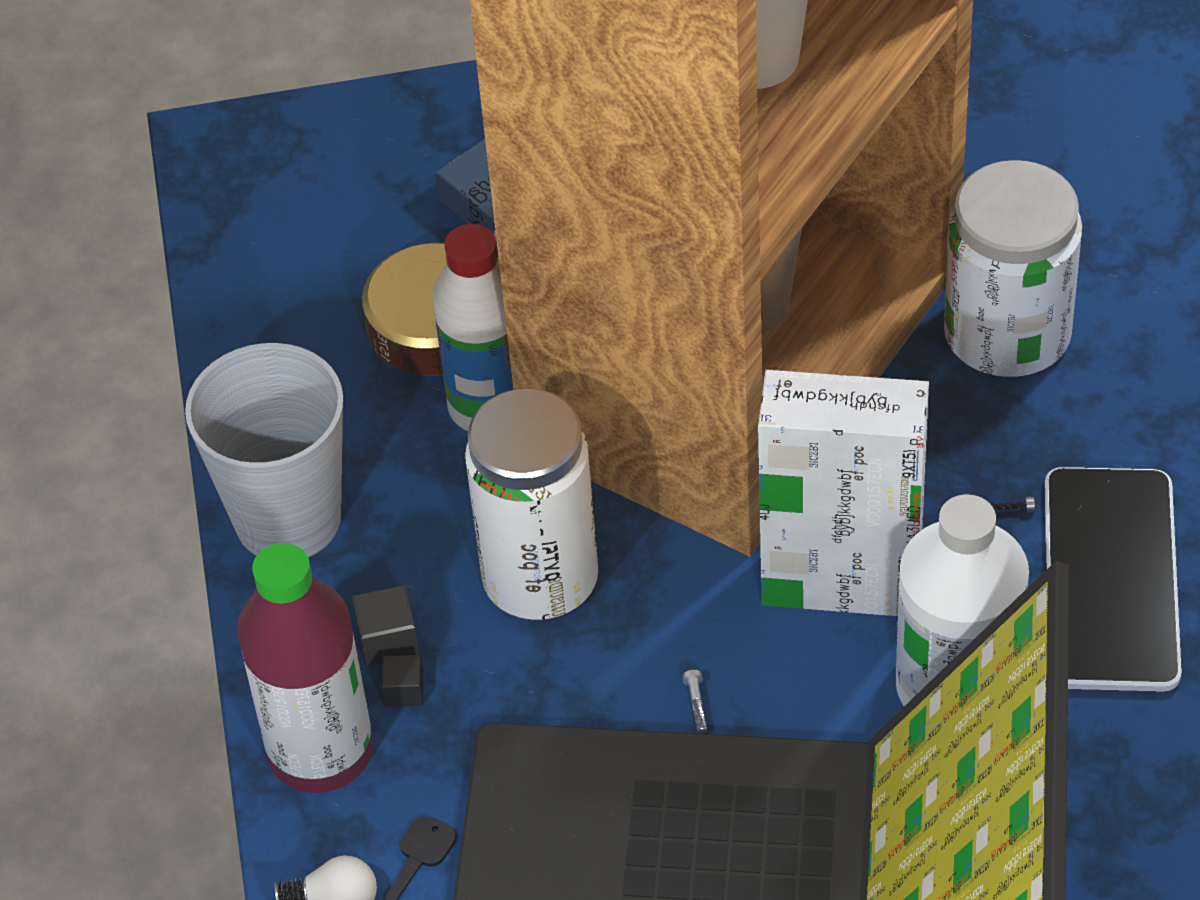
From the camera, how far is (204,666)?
2916mm

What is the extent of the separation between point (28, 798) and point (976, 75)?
3.705 ft

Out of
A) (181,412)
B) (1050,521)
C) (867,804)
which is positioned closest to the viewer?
(867,804)

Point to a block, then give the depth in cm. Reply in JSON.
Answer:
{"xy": [385, 624], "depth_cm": 189.8}

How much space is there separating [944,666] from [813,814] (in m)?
0.109

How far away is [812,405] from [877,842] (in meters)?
0.239

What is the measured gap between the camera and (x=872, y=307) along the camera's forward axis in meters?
2.041

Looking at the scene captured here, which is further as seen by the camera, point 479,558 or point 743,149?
point 479,558

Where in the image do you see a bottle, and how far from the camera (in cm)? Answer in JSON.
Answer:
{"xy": [953, 588], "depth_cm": 177.9}

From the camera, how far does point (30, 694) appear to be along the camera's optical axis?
114.46 inches

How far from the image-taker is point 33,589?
297.7 cm

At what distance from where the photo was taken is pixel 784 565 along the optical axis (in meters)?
1.895

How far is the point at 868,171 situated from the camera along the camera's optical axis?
202.8cm

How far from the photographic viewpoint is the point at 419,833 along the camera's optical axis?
184.4 centimetres

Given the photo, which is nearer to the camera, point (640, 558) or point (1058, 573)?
point (1058, 573)

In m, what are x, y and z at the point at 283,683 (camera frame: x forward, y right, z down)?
(1.780, -0.170, 0.125)

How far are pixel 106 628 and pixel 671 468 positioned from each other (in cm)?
113.3

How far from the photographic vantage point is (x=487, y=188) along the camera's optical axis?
210.5 centimetres

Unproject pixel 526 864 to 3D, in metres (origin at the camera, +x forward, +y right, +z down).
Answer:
(1.818, -0.040, 0.227)
